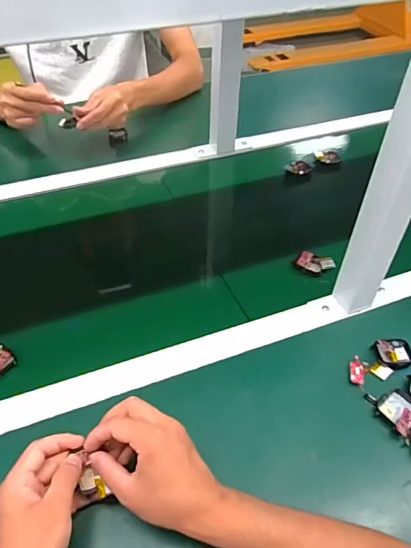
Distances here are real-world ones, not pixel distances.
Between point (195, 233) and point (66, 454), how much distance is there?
92.4cm

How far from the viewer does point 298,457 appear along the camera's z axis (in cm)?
45.9

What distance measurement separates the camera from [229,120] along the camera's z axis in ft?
2.691

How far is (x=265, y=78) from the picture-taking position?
122.7 centimetres

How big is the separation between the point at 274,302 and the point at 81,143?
2.127 feet

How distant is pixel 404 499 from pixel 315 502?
0.089 meters

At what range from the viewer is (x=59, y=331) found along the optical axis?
57.9cm

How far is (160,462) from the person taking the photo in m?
0.369

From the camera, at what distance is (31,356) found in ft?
1.827

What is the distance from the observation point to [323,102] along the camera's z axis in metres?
1.176

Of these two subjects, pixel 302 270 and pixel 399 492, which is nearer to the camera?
pixel 399 492

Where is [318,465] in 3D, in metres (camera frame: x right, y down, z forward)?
(0.116, 0.198, 0.454)

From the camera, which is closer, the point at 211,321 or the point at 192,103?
the point at 211,321

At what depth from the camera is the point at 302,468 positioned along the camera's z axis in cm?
45.2

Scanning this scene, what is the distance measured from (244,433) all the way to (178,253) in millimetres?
907

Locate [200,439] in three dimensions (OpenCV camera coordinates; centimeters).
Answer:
(-0.5, 18.1, 47.8)

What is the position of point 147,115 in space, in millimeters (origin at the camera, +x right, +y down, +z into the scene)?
(-130, -356, 1021)

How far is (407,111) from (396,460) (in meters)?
0.348

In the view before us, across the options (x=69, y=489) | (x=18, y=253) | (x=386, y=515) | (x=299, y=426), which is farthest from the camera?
(x=18, y=253)

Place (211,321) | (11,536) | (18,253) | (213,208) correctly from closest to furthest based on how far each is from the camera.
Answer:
(11,536) → (211,321) → (213,208) → (18,253)

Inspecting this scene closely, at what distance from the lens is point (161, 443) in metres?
0.373

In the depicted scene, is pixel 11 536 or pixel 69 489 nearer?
pixel 11 536

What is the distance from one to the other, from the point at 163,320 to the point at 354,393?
0.265m
